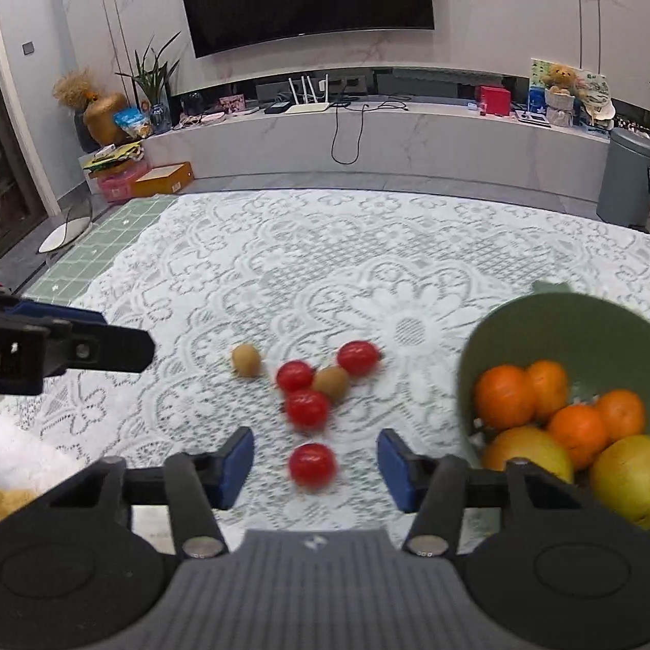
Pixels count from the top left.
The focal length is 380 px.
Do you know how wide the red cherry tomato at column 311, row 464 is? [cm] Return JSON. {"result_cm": 3.2}
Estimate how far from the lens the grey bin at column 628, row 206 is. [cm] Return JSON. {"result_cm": 108.2}
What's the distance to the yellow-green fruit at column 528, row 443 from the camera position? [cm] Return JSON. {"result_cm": 18.8}
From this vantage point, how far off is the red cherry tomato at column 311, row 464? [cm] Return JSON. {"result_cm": 23.9}
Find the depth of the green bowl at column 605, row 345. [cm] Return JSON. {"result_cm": 23.2}
